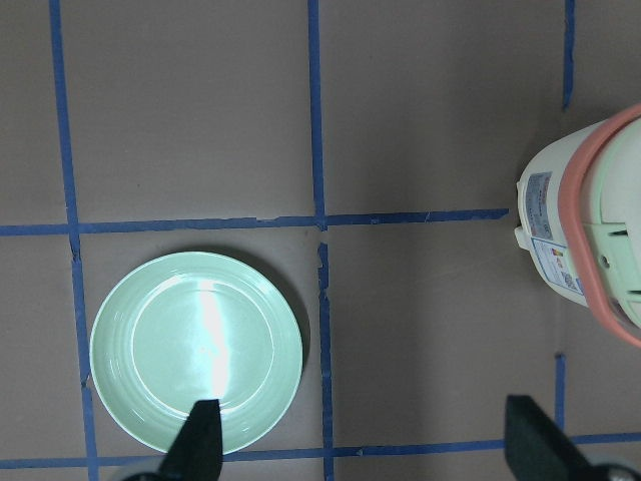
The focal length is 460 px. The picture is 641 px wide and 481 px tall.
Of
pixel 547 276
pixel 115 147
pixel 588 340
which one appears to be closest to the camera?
pixel 547 276

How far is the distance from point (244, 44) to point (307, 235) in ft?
0.635

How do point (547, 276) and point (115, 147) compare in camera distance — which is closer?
point (547, 276)

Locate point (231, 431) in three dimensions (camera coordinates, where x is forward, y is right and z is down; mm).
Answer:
(470, -94, 195)

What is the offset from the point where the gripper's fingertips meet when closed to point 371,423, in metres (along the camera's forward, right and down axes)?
(0.324, 0.036, 0.134)

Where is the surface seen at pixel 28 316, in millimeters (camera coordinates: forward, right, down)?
(463, -297, 77)

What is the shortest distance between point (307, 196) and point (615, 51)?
0.335 metres

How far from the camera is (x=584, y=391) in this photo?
0.488 meters

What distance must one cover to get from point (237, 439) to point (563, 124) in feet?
1.485

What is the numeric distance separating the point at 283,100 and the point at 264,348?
24.6cm

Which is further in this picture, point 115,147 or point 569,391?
point 569,391

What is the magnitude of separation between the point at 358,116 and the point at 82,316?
33.9 centimetres

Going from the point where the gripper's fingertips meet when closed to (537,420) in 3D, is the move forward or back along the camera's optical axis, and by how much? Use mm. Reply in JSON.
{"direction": "back", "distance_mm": 32}

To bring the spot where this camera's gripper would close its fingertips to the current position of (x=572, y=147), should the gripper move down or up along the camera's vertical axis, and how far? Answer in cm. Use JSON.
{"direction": "up", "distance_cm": 12.9}

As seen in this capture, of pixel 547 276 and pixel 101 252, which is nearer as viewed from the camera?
pixel 547 276

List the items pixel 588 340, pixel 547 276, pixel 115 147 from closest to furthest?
pixel 547 276
pixel 115 147
pixel 588 340

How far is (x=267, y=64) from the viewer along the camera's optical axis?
0.445m

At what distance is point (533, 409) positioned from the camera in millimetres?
135

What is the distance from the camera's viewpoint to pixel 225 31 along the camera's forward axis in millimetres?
441

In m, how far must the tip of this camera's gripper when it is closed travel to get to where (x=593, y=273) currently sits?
0.238

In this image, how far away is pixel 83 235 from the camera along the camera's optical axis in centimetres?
45.7

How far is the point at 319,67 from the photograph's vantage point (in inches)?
17.60

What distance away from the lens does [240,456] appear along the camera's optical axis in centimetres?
48.4

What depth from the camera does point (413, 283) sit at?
0.471 meters

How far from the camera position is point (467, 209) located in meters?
0.465

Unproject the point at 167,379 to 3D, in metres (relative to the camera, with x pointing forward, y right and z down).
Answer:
(0.470, -0.159, 0.142)

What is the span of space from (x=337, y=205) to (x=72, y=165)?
0.854ft
